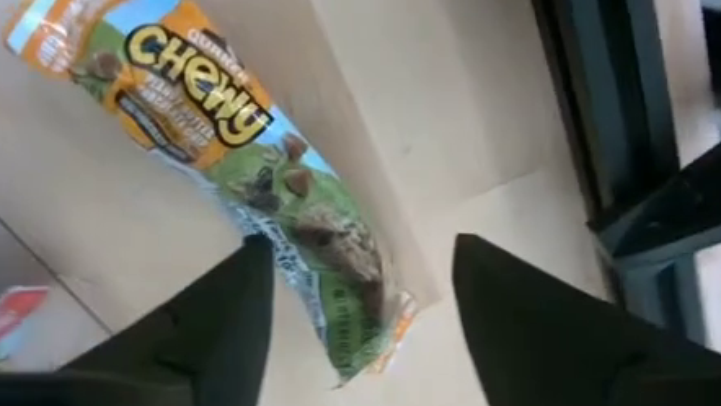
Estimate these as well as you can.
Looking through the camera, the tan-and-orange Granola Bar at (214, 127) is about 4.4 inches away.
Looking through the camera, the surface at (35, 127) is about 5.3 inches away.
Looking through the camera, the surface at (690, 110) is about 5.9 inches away.
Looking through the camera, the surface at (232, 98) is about 4.4 inches away.
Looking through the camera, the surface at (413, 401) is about 7.7 inches away.
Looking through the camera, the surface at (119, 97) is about 4.2 inches away.
